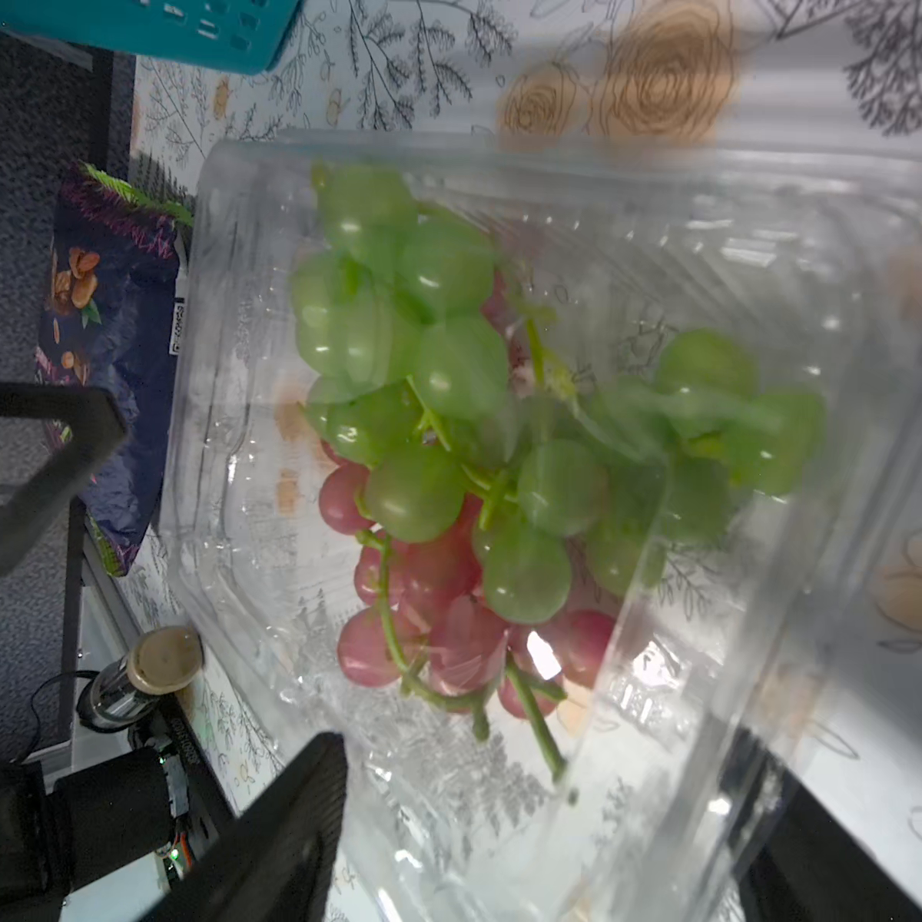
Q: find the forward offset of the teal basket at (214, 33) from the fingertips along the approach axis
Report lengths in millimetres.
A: 226 millimeters
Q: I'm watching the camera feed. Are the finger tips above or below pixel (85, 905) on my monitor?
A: above
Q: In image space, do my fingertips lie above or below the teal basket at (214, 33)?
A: below
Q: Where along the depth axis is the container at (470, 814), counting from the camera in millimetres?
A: 186 millimeters
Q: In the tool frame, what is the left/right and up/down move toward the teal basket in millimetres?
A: 143 millimeters left, 146 millimeters up
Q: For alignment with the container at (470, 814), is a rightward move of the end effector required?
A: nope
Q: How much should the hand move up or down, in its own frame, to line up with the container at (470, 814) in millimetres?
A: 100 millimeters down
